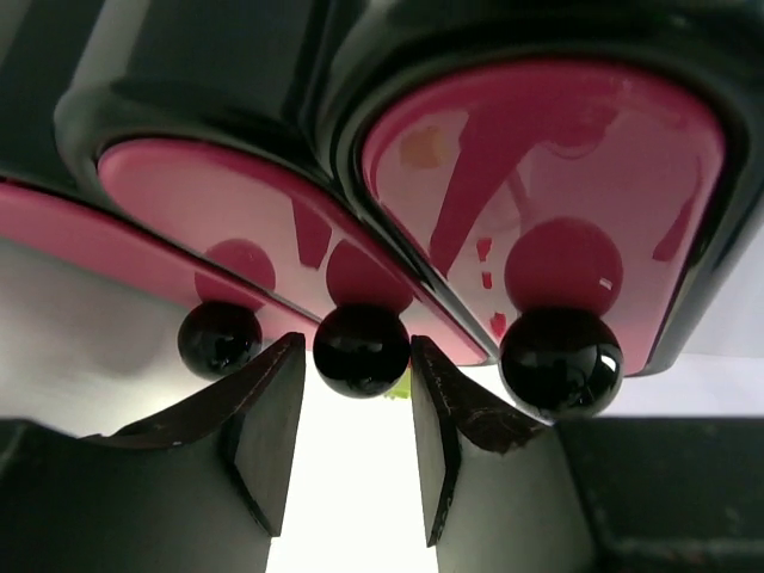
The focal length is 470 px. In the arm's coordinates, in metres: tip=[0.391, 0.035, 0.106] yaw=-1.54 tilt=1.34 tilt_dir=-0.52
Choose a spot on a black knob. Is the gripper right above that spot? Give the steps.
Black knob: pixel (362, 349)
Going straight down, the gripper lands at: (356, 343)
Offset right in the picture ≈ -0.010 m
Offset up in the picture ≈ -0.002 m
Picture right, in the arm's axes = (cos(yaw), sin(yaw)) = (cos(-1.54), sin(-1.54)) = (0.031, -1.000)
Picture up, in the arm's axes = (-sin(yaw), cos(yaw)) = (1.000, 0.031)
Move = offset right × picture right + offset up × picture up = -0.010 × (0.031, -1.000) + (-0.002) × (1.000, 0.031) = (-0.002, 0.010) m
New position = tip + move = (0.391, 0.035) + (-0.002, 0.010) = (0.389, 0.045) m
Length of the move = √((-0.002)² + 0.010²) = 0.010 m
Lined up (within 0.02 m)? 0.010 < 0.02, so yes
